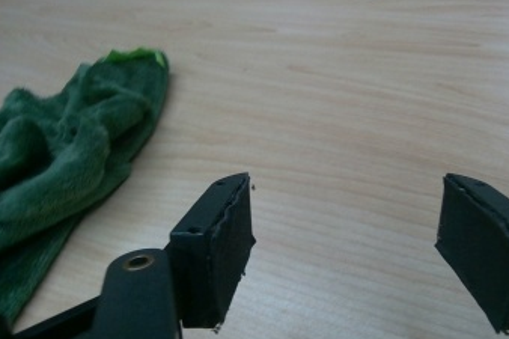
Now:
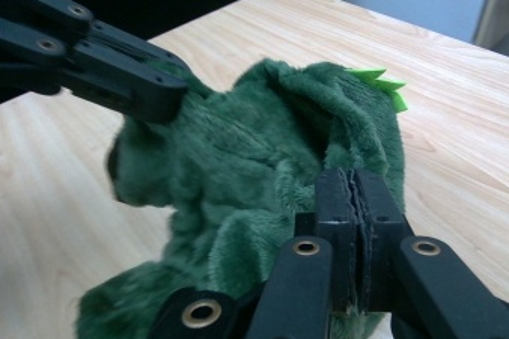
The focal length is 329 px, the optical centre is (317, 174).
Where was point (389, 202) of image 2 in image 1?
on the gripper
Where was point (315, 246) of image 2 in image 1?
on the gripper
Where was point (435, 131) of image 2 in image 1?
[213, 14]
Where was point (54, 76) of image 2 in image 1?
moved
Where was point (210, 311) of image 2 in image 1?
on the gripper
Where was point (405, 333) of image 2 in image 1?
on the gripper
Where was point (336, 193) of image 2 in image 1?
on the gripper
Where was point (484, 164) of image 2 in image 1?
[253, 22]
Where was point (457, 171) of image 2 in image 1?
[230, 31]
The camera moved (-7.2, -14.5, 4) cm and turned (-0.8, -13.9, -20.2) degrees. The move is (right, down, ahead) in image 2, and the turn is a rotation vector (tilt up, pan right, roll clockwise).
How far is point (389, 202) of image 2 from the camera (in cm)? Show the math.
Match in image 1: it moves with the camera, so can't triangulate
Depth: about 8.2 cm
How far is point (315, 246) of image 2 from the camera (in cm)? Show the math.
Match in image 1: it moves with the camera, so can't triangulate
Depth: about 6.9 cm
